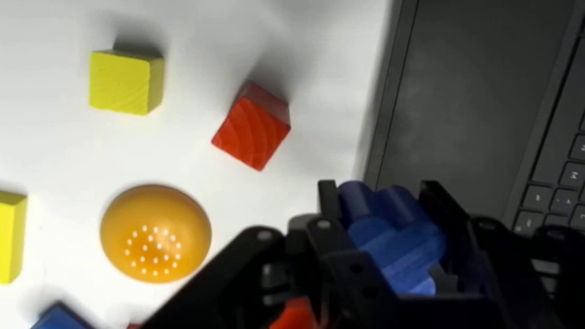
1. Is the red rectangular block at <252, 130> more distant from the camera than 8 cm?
yep
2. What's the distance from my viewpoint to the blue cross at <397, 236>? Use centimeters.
13.8 cm
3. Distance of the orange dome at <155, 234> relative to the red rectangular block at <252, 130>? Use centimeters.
10.8 cm
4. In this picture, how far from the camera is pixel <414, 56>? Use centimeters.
23.0 cm
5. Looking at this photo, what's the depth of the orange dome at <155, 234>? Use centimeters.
25.2 cm
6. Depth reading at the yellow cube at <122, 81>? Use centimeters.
21.0 cm
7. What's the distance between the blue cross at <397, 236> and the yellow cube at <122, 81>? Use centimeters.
15.9 cm
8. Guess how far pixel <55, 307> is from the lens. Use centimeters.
28.7 cm
